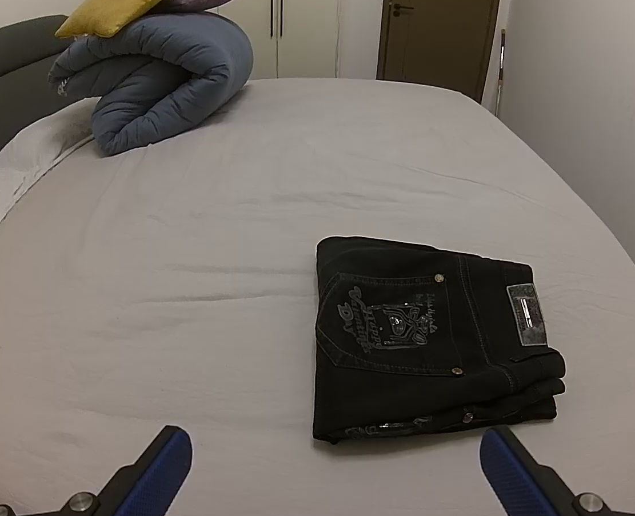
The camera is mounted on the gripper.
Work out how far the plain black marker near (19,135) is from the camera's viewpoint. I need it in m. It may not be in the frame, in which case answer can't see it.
can't see it
Tell me if the bed near (163,284) is beyond 0.24 m from the camera. Answer yes or no. It may not be in the frame, in which case answer can't see it.
yes
How far is the surface at (378,49) from the surface at (163,219)? I need it in m.
2.97 m
